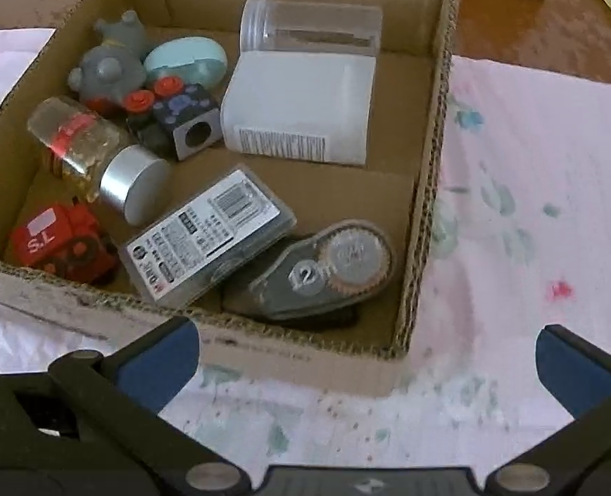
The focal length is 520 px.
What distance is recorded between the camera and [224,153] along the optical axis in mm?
309

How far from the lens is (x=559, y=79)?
0.352 m

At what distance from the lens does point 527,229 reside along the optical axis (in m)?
0.296

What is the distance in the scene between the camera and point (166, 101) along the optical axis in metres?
0.293

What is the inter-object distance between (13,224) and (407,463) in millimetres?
268

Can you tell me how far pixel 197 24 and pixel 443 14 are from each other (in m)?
0.184

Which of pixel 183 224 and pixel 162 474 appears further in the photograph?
pixel 183 224

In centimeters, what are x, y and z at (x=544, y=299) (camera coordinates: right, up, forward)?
(13.4, -3.1, 27.4)

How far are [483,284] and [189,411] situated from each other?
173mm

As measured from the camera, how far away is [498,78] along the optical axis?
35.3 centimetres

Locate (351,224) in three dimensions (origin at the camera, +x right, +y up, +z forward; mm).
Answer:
(23, 12, 261)

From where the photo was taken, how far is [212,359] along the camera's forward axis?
0.794 ft

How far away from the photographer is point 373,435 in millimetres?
247

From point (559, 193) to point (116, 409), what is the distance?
306 mm

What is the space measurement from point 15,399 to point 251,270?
19.2 centimetres

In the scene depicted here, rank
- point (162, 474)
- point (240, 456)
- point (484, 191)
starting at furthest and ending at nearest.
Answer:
point (484, 191), point (240, 456), point (162, 474)

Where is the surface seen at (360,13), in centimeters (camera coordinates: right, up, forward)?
(3.2, 14.5, 30.1)

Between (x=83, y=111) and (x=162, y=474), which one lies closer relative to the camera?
(x=162, y=474)

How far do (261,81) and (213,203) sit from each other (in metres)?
0.074

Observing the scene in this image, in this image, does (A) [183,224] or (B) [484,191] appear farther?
(B) [484,191]

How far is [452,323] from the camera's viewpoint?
272 mm

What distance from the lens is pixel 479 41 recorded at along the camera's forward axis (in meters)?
0.377

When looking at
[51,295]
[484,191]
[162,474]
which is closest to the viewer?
[162,474]
